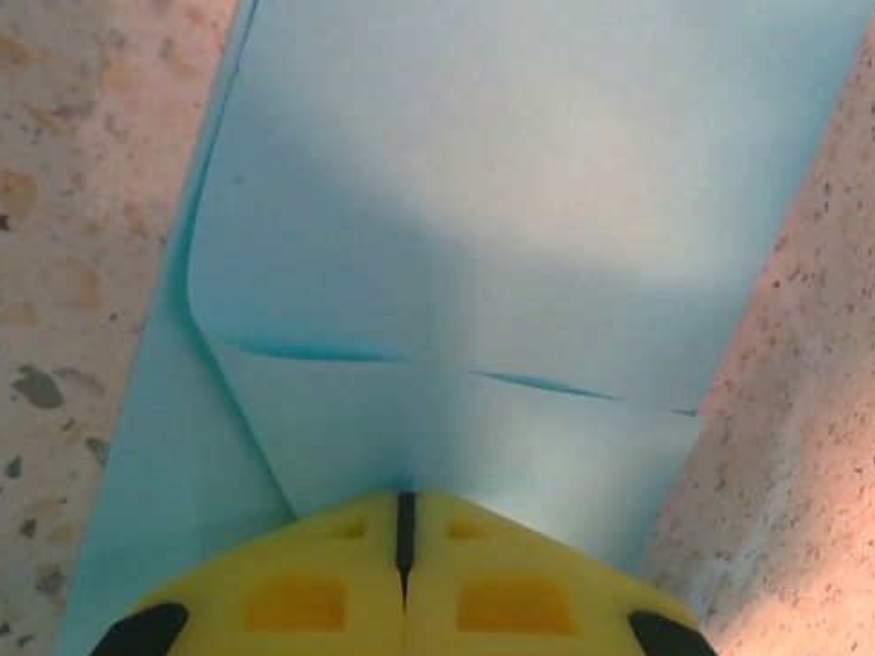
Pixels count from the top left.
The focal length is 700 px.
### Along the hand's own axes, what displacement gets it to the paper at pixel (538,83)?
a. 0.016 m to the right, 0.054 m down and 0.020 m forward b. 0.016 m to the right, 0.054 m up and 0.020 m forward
b.

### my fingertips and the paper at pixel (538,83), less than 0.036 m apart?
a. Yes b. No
b.

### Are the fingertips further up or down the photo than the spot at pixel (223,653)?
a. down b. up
b.

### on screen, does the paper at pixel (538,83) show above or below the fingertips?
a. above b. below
a.

